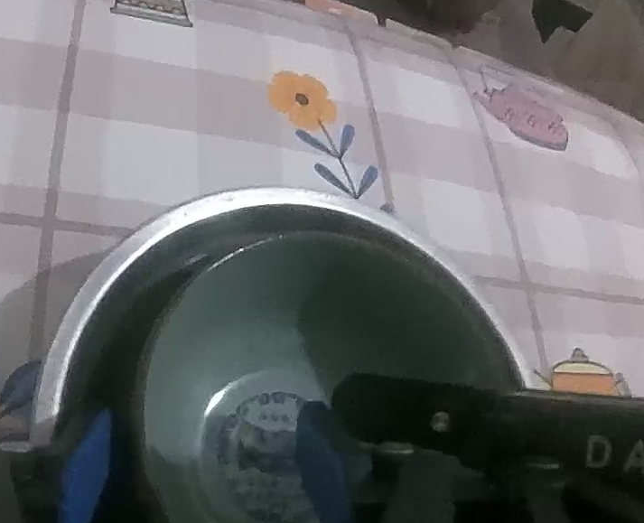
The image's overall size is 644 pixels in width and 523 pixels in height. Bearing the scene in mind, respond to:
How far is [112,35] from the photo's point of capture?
288 millimetres

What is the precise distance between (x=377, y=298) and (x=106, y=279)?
82mm

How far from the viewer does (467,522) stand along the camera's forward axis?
0.091m

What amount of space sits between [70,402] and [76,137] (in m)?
0.133

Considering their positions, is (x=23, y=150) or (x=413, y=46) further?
(x=413, y=46)

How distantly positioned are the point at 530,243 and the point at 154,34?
8.52 inches

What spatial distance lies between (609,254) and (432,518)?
33.2 centimetres

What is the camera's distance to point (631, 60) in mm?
636

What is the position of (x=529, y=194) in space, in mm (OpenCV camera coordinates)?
(117, -37, 363)

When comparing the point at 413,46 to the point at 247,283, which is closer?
the point at 247,283

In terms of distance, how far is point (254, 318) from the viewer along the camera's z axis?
7.58 inches

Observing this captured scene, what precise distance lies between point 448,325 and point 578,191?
21.9cm

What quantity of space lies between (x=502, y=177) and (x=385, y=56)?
0.307 ft

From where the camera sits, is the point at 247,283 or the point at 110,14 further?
the point at 110,14

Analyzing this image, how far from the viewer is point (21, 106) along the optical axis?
0.250 m

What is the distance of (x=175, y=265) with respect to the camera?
0.625 feet

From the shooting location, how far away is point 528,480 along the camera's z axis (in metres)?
0.091

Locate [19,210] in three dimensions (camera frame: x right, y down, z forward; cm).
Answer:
(-11.0, -1.9, 22.9)

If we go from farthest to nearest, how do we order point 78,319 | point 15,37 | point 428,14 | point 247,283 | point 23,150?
point 428,14 > point 15,37 > point 23,150 > point 247,283 > point 78,319

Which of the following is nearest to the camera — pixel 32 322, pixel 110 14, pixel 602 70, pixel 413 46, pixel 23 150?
pixel 32 322

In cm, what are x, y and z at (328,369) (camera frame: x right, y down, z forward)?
(0.2, 3.3, 20.7)

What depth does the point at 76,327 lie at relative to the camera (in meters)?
0.166

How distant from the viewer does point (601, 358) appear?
32.9 cm
